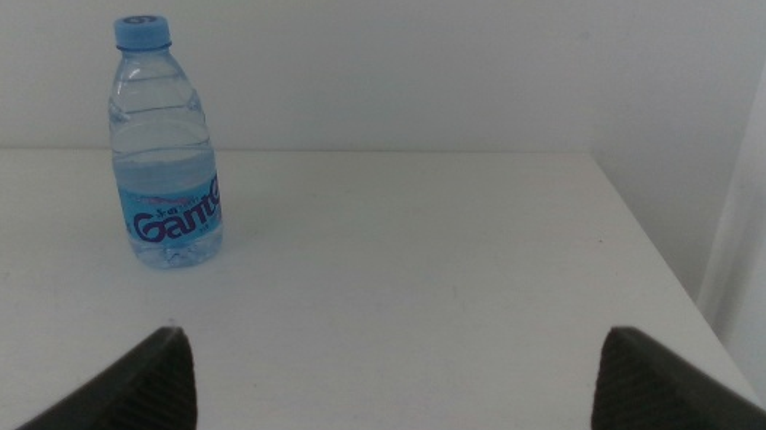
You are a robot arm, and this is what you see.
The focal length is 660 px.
- the bottle separation from fingertips: 33.4cm
